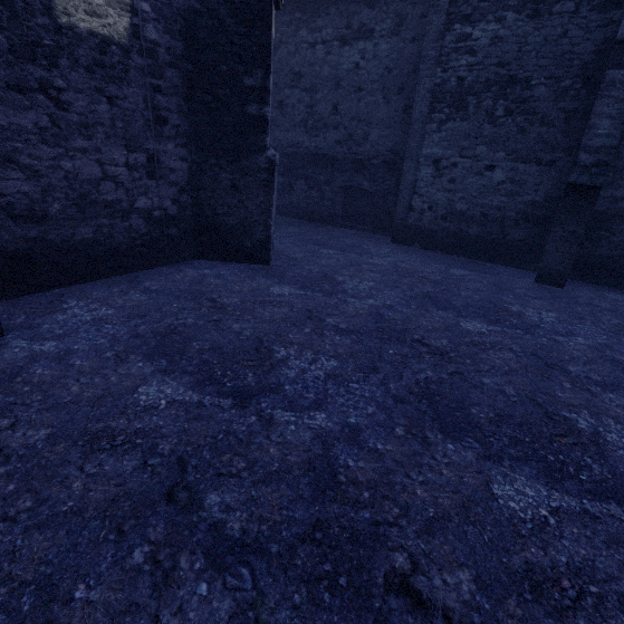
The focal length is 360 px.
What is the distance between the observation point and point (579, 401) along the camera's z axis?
405 centimetres

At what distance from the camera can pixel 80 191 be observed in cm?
563

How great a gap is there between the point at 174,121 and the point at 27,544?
21.7ft

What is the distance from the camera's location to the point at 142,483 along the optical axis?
2645mm

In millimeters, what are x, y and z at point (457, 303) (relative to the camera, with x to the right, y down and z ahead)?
(2723, -172, 6671)

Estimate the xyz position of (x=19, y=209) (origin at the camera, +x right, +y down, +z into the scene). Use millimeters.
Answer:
(-4129, -1455, 5056)

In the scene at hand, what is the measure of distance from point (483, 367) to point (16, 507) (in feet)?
15.5

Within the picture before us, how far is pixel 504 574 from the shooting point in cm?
225

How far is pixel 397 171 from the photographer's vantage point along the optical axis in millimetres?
11212

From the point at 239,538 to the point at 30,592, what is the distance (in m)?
1.12

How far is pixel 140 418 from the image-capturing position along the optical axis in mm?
3259

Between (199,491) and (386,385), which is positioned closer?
(199,491)

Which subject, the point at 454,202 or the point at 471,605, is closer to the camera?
the point at 471,605

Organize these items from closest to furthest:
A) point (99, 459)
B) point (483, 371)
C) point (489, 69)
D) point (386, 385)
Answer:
point (99, 459), point (386, 385), point (483, 371), point (489, 69)

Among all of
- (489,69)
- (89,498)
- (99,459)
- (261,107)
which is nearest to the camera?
(89,498)

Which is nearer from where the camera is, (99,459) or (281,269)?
(99,459)

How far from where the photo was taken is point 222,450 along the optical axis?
2990 mm

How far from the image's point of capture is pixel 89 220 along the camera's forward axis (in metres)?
5.86

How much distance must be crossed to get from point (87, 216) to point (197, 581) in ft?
18.7

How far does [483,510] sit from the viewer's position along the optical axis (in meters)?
2.66

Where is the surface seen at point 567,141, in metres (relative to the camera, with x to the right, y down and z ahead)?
(5.90, -3.94, 8.12)

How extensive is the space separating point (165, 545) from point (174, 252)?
6.09m

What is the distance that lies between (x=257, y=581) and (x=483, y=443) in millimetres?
2272
